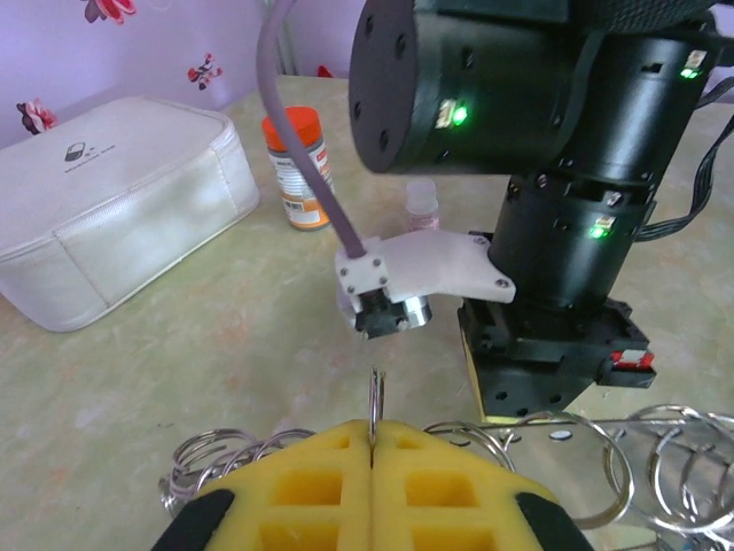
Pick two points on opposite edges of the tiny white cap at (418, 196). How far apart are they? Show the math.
Real size ≈ 2.5 cm
Endpoints: (407, 196), (436, 196)
Size in pixels = 436 − 407 = 29 px
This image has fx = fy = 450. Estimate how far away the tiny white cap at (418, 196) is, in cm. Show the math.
Distance = focal length × real size / size in pixels = 450 × 2.5 / 29 = 38.8 cm
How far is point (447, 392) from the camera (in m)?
0.30
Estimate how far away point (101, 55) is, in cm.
58.6
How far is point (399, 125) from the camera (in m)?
0.13
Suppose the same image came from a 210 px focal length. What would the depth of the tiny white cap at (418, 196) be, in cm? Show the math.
Distance = focal length × real size / size in pixels = 210 × 2.5 / 29 = 18.1 cm
